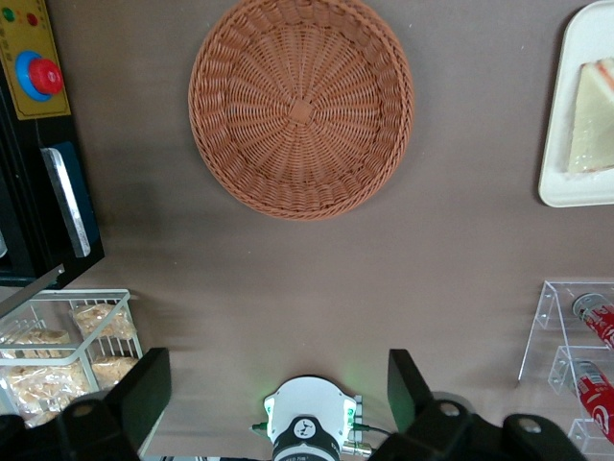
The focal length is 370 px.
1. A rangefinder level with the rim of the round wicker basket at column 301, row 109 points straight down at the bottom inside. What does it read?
about 49 millimetres
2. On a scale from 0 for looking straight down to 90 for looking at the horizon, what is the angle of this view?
about 24 degrees
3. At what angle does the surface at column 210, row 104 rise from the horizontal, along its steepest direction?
about 56 degrees
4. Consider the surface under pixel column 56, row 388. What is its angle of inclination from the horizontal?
about 3 degrees
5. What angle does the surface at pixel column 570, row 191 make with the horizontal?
about 1 degree
